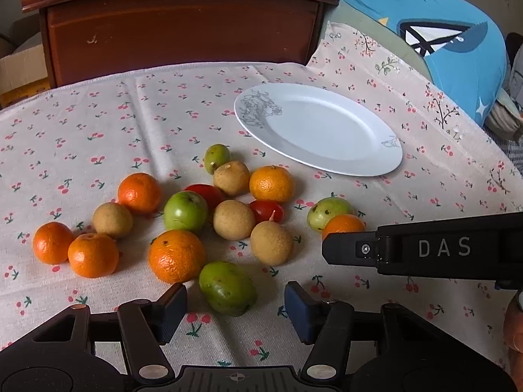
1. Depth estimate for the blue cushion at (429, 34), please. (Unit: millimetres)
253 millimetres
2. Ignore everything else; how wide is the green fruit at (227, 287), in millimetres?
27 millimetres
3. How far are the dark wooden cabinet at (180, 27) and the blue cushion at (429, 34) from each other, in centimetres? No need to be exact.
35 centimetres
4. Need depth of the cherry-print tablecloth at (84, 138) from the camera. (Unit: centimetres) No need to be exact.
26 centimetres
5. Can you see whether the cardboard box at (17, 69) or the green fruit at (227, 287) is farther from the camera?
The cardboard box
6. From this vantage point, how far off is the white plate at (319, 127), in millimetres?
315 millimetres
